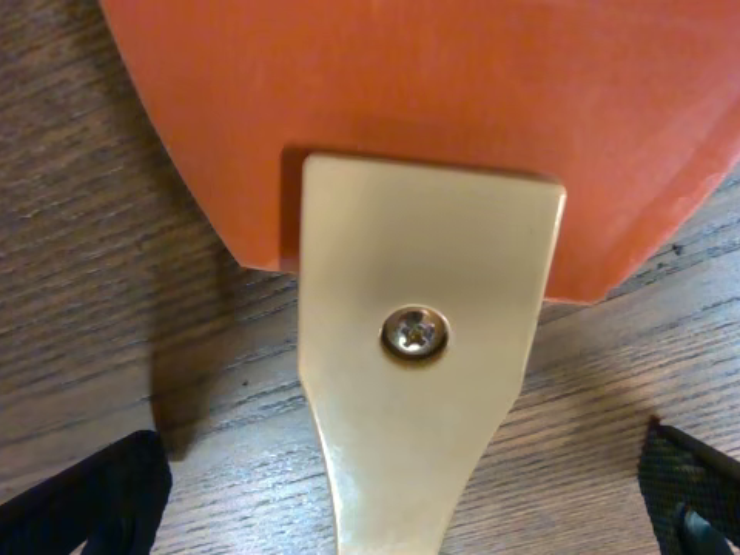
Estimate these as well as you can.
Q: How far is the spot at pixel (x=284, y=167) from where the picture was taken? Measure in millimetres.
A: 67 mm
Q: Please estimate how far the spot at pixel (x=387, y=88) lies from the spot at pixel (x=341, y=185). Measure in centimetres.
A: 1.3 cm
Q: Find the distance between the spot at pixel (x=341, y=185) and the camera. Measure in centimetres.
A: 6.5 cm
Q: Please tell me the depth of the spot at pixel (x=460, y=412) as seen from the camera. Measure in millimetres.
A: 75 mm
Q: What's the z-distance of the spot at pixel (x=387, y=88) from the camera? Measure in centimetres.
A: 6.2 cm
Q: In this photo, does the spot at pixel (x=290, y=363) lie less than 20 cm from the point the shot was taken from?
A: yes
